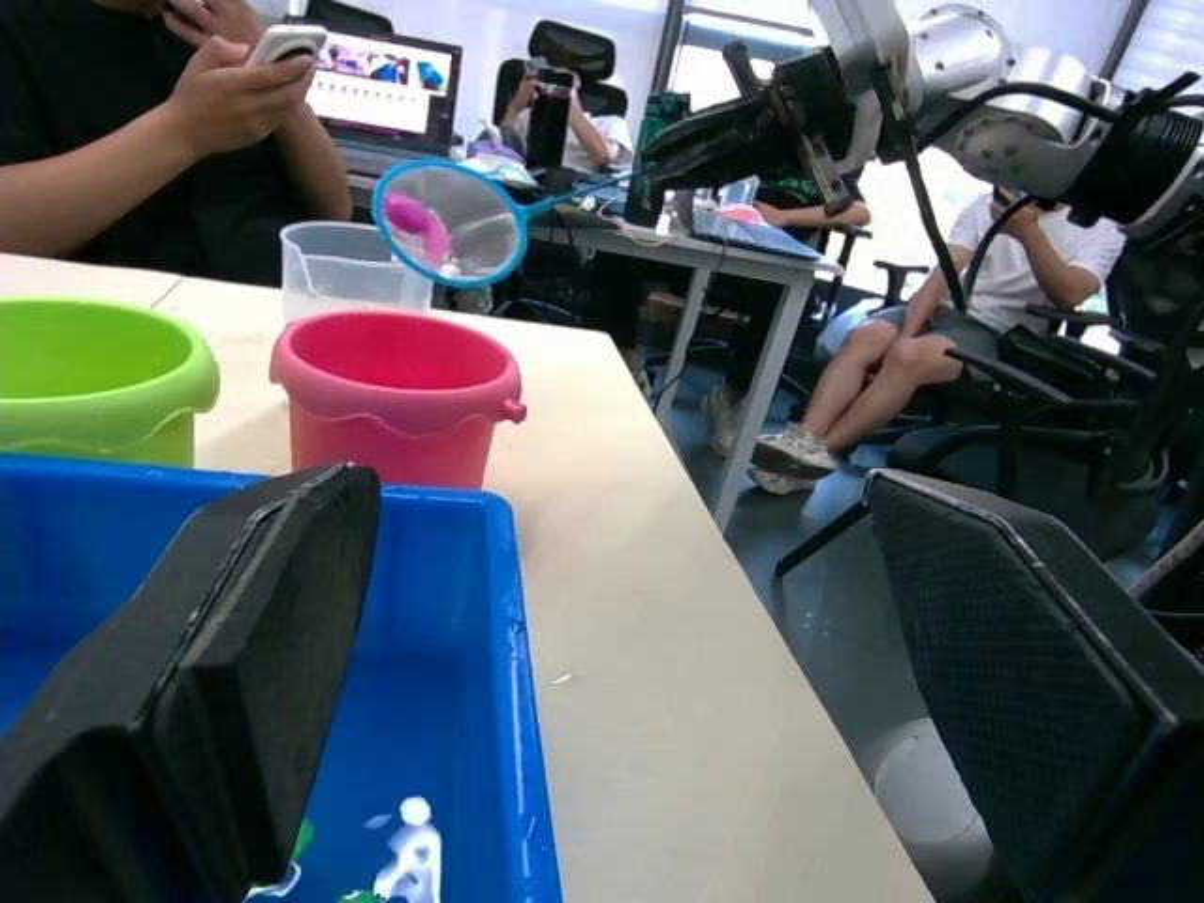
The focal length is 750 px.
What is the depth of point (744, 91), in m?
0.39
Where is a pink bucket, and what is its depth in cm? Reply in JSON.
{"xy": [396, 394], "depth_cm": 32.7}
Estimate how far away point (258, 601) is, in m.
0.06
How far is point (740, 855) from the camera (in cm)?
25.9
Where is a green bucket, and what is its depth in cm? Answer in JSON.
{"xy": [68, 371], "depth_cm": 35.3}
